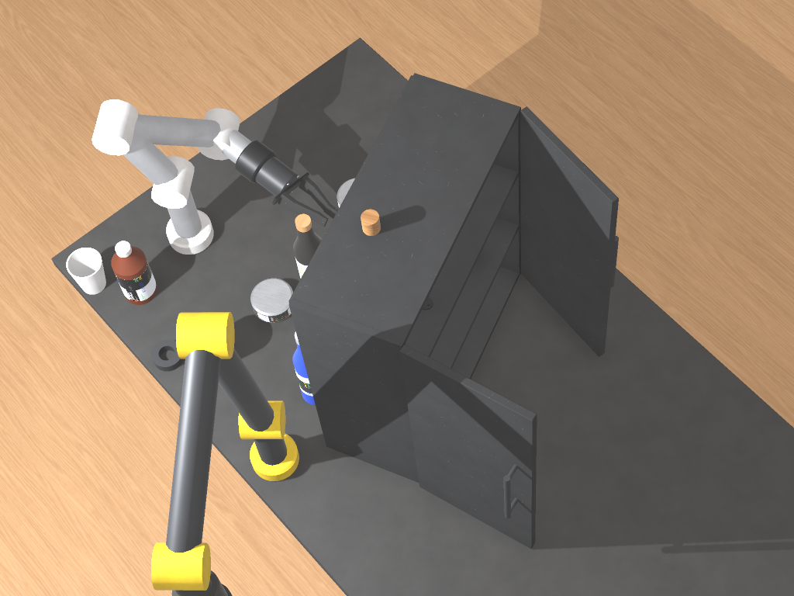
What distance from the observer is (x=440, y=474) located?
2837 mm

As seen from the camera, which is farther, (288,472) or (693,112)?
(693,112)

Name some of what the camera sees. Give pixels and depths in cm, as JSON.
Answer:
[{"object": "can", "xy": [271, 299], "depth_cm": 313.7}, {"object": "bottle", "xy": [133, 274], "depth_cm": 309.3}]

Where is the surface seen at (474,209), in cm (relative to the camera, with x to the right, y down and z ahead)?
(13.7, -15.6, 281.0)

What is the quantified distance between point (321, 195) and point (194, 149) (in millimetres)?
1239

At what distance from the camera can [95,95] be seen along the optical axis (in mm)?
4419

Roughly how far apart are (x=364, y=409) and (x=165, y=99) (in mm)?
1875

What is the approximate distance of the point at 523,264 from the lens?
311.8 centimetres

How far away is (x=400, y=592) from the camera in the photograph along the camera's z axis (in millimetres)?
2862

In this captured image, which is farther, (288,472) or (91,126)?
(91,126)

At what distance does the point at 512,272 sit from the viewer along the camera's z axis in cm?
315.5

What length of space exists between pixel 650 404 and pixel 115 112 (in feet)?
3.709

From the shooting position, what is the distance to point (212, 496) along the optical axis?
3.807 metres

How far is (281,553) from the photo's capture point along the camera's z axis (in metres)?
3.724

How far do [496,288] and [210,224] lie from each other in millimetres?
595

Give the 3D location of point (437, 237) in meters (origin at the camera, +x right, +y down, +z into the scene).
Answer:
(0.066, -0.098, 2.578)

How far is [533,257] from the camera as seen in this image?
10.007ft

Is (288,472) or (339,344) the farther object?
(288,472)
